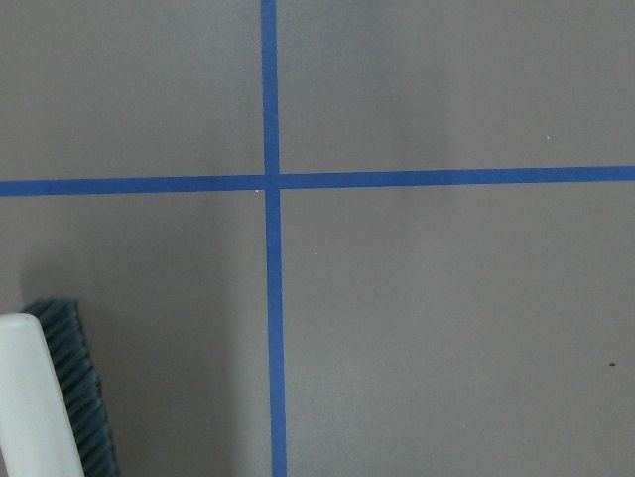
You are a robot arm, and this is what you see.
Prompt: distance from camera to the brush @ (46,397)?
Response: Roughly 10 inches.

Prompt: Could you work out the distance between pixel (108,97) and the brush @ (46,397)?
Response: Around 7 inches, point to point.

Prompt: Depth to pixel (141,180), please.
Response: Its depth is about 12 inches.

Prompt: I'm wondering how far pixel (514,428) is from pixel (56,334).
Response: roughly 12 inches

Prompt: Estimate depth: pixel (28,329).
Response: I'd say 10 inches.

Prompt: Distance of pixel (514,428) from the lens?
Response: I'd estimate 12 inches.

